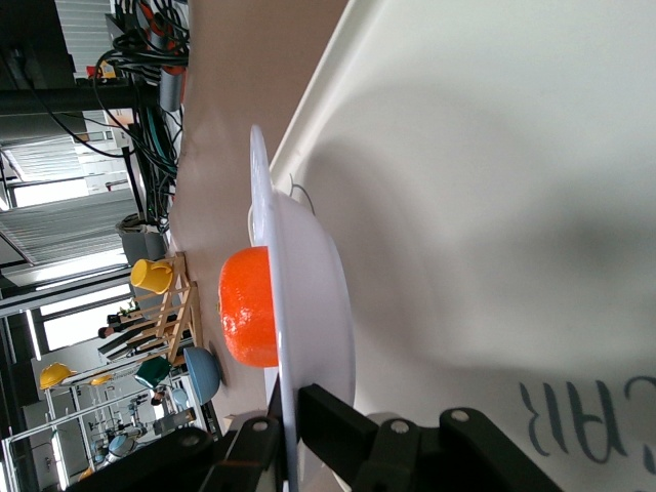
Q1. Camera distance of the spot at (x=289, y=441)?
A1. That's 125 mm.

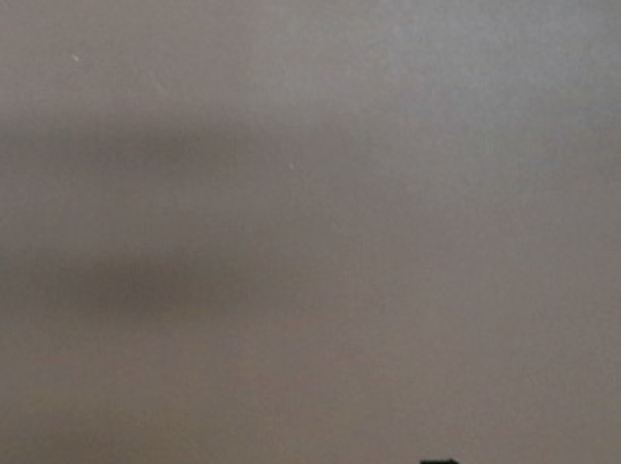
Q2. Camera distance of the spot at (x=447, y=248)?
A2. That's 493 mm.

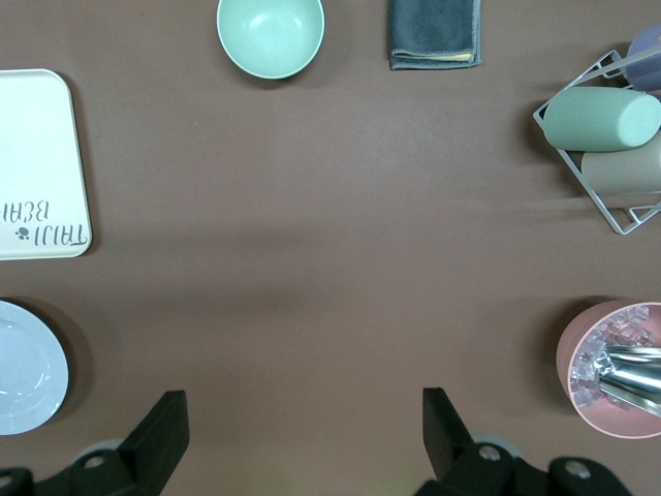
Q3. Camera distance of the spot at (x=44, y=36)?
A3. That's 549 mm.

